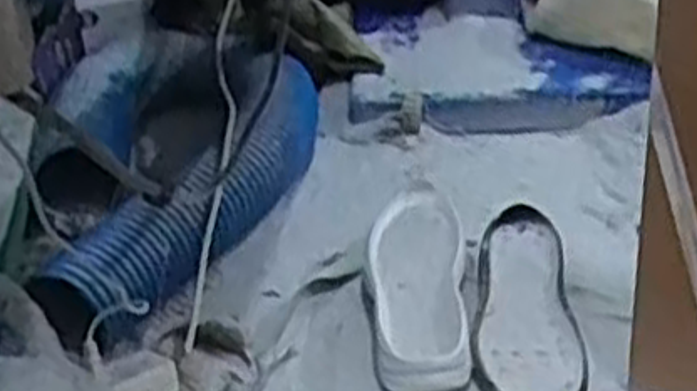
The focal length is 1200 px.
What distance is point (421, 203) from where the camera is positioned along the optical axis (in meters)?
1.272

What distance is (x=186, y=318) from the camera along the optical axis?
1215mm

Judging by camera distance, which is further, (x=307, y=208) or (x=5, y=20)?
(x=307, y=208)

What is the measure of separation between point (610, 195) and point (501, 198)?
0.125 metres

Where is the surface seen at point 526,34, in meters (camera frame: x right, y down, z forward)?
(0.235, -0.212, 1.572)

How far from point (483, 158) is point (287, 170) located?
24.0 cm

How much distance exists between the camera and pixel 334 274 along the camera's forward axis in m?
1.252

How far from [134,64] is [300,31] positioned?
210 millimetres

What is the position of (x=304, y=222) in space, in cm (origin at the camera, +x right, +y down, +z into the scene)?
(-5.0, 3.0, 135.1)

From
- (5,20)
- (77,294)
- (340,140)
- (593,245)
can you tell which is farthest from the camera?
(340,140)

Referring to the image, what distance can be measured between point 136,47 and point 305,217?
338 millimetres

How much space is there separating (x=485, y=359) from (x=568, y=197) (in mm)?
293

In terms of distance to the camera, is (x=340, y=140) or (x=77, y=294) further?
(x=340, y=140)

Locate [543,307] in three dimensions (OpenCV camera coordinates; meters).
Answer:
(0.192, 0.110, 1.168)

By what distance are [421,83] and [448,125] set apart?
6.2 centimetres

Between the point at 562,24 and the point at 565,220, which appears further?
the point at 562,24

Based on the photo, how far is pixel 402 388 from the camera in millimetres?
1103

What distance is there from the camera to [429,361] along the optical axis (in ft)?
3.573

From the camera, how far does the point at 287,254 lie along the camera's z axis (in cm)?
129.9

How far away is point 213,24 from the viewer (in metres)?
1.591

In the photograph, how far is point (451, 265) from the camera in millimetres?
1221

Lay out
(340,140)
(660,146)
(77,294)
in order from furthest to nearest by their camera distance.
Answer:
1. (340,140)
2. (77,294)
3. (660,146)

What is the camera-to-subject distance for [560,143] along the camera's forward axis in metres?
1.444
